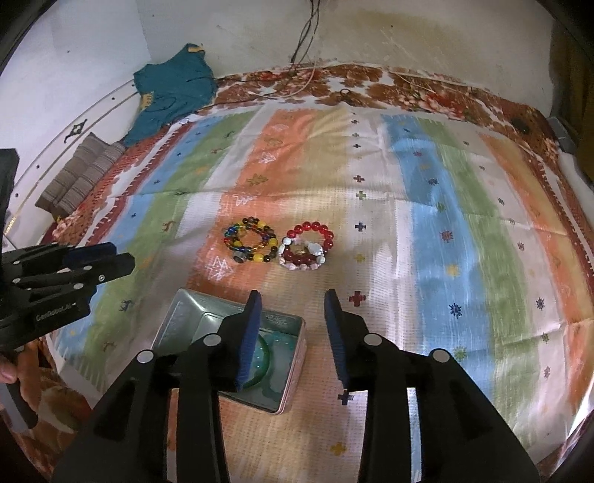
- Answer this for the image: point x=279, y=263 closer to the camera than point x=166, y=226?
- yes
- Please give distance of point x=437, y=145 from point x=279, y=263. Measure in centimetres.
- approximately 47.5 cm
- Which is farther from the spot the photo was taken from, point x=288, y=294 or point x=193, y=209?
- point x=193, y=209
